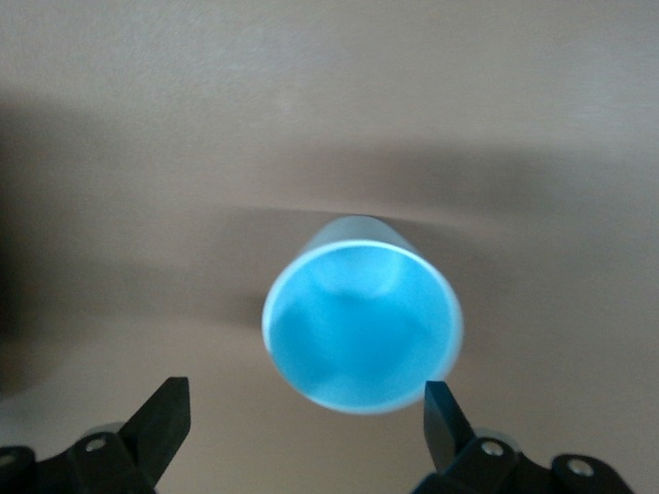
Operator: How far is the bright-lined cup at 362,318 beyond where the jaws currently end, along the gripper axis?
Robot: 6.6 cm.
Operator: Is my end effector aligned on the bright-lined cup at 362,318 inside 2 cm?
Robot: Nope.
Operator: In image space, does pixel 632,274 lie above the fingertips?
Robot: Yep.
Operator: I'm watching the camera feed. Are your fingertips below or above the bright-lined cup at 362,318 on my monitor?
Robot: Below.
